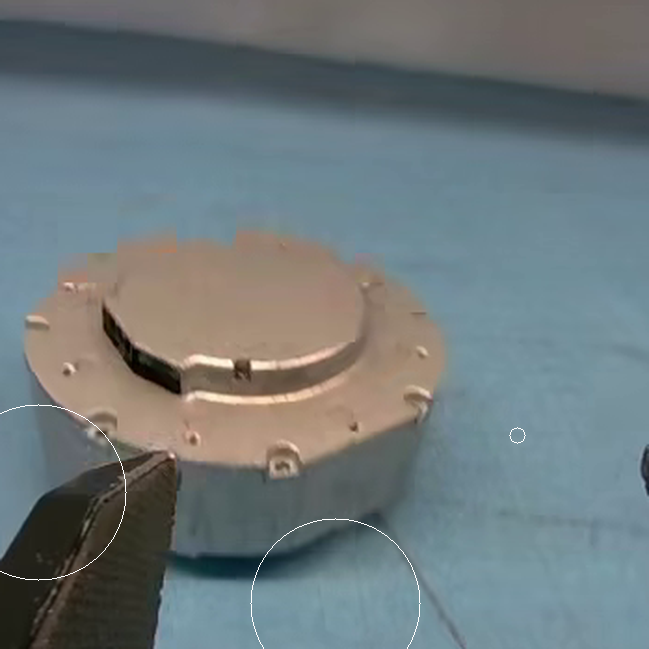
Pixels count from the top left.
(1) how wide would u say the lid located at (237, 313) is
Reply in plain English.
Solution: The lid located at (237, 313) is approximately 0.098 metres in width.
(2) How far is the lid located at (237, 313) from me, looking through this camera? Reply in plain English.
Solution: The lid located at (237, 313) has a depth from the camera of 0.182 metres.
